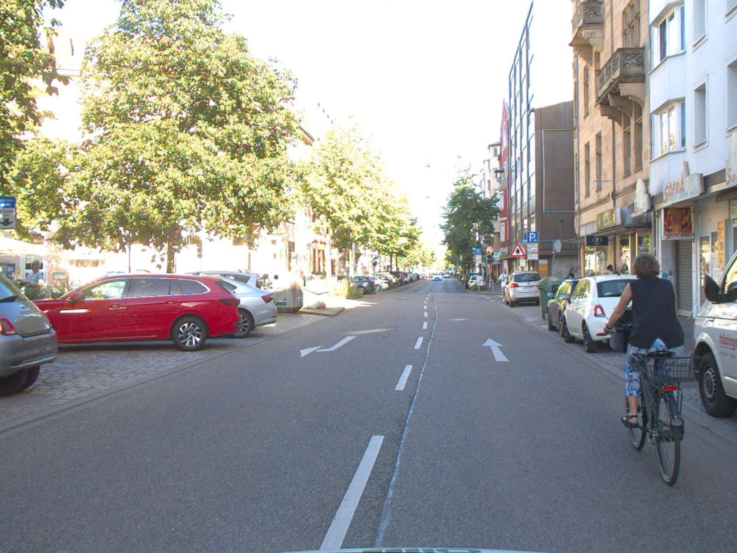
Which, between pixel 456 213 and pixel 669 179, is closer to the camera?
pixel 669 179

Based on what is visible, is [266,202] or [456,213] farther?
[456,213]

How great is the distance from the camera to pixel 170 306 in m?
14.8

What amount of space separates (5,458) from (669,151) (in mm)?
21634

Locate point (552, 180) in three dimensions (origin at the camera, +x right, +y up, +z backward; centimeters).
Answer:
(1490, 741, -5997)

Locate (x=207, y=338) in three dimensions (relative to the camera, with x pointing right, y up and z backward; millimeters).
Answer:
(-3213, -1182, -14878)

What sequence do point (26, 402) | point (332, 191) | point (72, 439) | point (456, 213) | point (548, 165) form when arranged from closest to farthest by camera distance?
point (72, 439) → point (26, 402) → point (332, 191) → point (548, 165) → point (456, 213)

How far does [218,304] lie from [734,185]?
1142 centimetres

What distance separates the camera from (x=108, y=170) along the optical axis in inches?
882

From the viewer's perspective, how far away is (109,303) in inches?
570

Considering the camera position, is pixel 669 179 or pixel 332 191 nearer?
pixel 669 179

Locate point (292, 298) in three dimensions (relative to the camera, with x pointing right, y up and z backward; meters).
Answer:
(-2.89, -0.81, -28.31)

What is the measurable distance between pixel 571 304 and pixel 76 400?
1127 centimetres

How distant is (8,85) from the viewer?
1112 cm

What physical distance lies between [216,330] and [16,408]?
6723 millimetres

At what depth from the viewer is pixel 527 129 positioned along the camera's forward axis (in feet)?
217

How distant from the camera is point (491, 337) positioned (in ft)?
61.2

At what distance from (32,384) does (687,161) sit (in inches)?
639

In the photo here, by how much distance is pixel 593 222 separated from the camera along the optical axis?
36.4 metres

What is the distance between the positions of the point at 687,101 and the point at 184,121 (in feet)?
54.5

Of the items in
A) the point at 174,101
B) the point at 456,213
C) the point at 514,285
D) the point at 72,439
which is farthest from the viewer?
the point at 456,213

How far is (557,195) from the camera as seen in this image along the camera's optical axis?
5993 centimetres

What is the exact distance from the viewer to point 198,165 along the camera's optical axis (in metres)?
23.4
